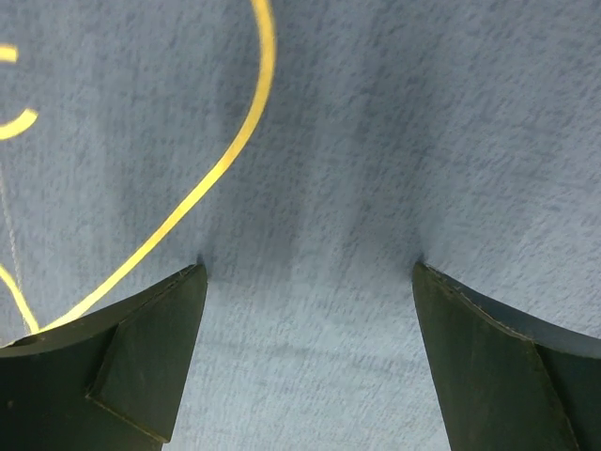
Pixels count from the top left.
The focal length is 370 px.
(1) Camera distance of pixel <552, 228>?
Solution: Roughly 13.4 cm.
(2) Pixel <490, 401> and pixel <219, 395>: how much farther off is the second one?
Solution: I'd say 11.2 cm.
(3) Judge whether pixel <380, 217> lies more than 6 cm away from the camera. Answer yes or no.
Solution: yes
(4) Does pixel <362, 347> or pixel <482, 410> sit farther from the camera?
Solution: Pixel <362, 347> lies farther out.
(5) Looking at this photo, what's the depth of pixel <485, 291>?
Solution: Roughly 15.2 cm.
